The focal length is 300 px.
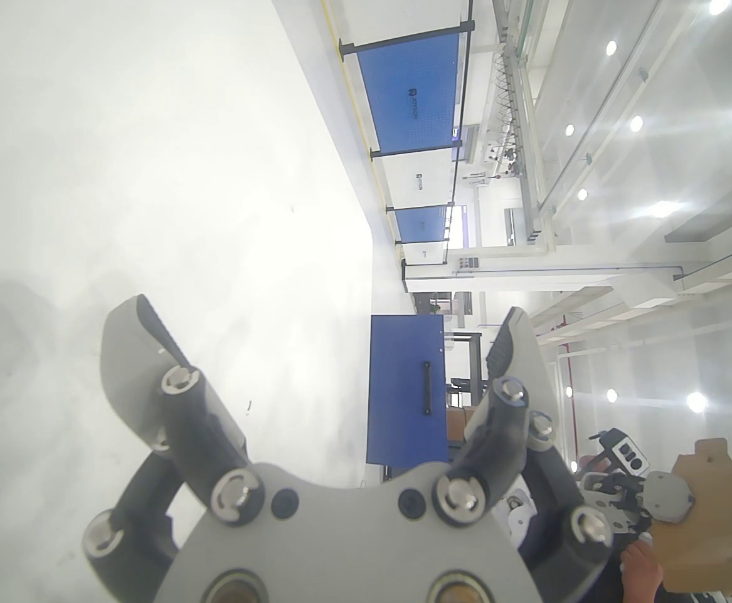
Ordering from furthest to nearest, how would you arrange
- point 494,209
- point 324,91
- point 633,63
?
1. point 494,209
2. point 633,63
3. point 324,91

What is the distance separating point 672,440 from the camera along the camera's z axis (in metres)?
4.46

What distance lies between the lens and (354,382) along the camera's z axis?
0.61 m

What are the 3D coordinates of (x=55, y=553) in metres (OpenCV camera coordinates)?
(-0.128, 0.105, 0.105)

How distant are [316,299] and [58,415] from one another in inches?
11.92

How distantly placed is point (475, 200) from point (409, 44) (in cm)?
460.0

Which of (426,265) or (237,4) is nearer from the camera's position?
(237,4)

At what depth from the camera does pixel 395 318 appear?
0.89m

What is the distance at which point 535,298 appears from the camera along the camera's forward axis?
24.219ft

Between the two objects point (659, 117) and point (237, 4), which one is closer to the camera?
point (237, 4)

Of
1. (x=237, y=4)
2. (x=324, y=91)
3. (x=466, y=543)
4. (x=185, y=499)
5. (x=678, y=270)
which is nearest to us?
(x=466, y=543)

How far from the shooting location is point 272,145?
0.946ft

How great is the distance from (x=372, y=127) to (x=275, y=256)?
12.904 feet

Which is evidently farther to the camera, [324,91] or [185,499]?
[324,91]

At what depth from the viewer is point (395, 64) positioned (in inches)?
110.87

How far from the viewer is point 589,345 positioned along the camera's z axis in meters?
6.59

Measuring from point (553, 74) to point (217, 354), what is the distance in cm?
727.1

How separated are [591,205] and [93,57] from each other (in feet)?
23.28

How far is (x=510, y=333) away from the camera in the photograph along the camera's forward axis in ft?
0.36

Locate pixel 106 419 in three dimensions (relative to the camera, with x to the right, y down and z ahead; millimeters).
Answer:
(-123, 56, 132)

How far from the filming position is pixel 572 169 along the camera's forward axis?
529.7 centimetres

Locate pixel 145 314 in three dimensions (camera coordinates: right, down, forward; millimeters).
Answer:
(-65, 4, 85)

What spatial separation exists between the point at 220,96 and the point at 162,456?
0.24 m
